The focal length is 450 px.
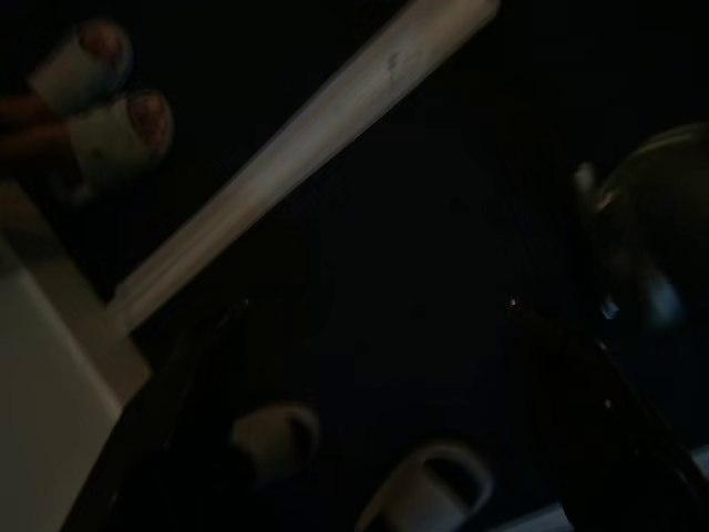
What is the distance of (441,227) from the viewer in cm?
57.7

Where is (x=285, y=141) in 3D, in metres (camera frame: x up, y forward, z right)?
(0.163, 0.602, -0.097)

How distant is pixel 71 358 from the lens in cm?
68.8

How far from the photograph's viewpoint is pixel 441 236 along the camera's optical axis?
1.901 ft

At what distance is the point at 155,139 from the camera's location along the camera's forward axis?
25.49 inches

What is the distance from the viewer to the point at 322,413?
2.158ft

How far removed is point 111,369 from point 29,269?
206 mm

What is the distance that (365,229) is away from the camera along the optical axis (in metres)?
0.600

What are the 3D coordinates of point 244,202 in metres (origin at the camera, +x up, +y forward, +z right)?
(0.086, 0.632, -0.160)

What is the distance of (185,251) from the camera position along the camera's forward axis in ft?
2.183

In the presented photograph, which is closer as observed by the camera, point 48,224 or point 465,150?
point 465,150

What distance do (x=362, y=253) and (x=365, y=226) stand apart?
36 millimetres

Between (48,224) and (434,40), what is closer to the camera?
(434,40)

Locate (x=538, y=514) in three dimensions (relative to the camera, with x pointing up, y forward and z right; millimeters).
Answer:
(-339, 602, 243)

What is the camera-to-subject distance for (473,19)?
0.520 metres

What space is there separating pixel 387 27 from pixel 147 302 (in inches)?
20.76

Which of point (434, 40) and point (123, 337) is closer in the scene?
point (434, 40)

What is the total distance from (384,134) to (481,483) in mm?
468

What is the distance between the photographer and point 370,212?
595mm

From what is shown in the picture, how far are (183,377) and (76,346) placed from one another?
2.473 ft

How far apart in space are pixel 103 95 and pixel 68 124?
0.218ft
